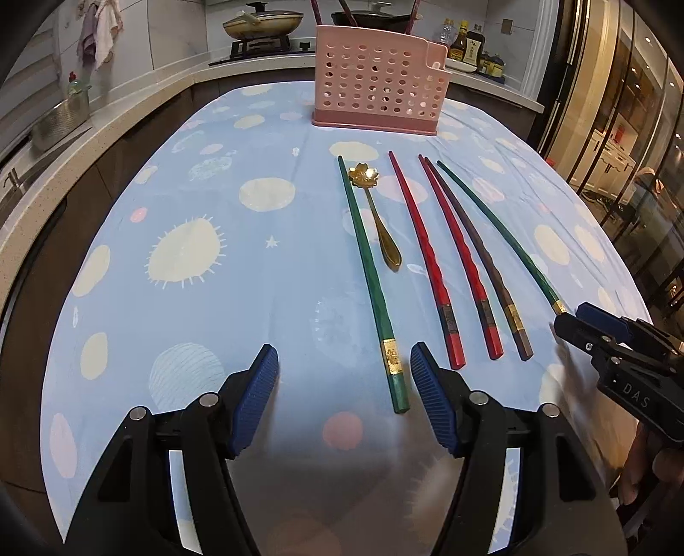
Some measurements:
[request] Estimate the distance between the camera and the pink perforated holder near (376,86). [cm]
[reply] 26.9 cm
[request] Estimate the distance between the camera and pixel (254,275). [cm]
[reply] 16.0 cm
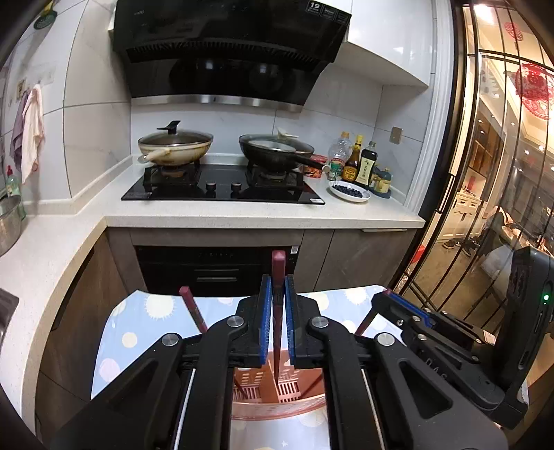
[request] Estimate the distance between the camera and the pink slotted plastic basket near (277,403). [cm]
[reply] 15.2 cm
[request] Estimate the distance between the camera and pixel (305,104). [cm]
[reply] 102.9 cm
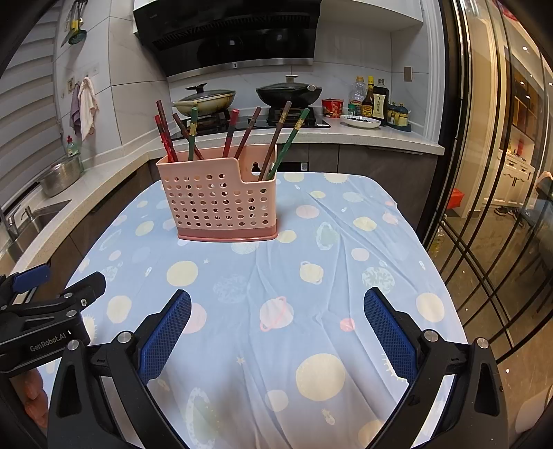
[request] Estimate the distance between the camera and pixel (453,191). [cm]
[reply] 102.0 cm
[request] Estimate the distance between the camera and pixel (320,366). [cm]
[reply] 19.1 cm
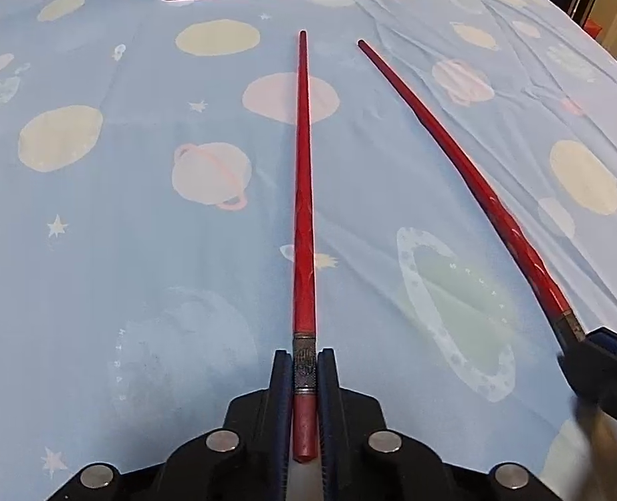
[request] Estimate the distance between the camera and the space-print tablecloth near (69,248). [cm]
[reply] 14.3 cm
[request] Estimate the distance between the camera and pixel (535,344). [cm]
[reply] 13.7 cm
